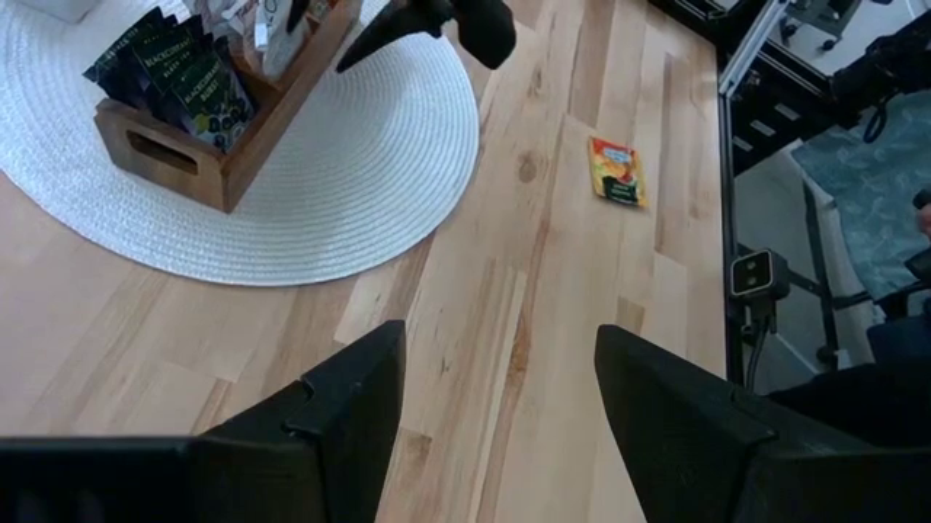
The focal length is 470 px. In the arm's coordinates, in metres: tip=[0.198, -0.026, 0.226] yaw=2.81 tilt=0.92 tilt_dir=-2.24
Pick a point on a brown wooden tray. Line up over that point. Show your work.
Brown wooden tray: pixel (153, 150)
Going straight down, the gripper lands at: (342, 458)
Offset right in the image ≈ -0.144 m
Offset up in the image ≈ 0.164 m
Image right, in the arm's axes = (cos(yaw), sin(yaw)) = (cos(2.81), sin(2.81)) = (-0.946, 0.326)
Image up, in the arm's axes = (-sin(yaw), cos(yaw)) = (-0.326, -0.946)
Move = offset right × image right + offset up × image up = -0.144 × (-0.946, 0.326) + 0.164 × (-0.326, -0.946) = (0.083, -0.202) m
Target = tip + move = (0.198, -0.026) + (0.083, -0.202) = (0.281, -0.228) m
Length of the move = √(0.083² + (-0.202)²) = 0.218 m
Already lined up (within 0.02 m)? 0.218 ≥ 0.02, so no
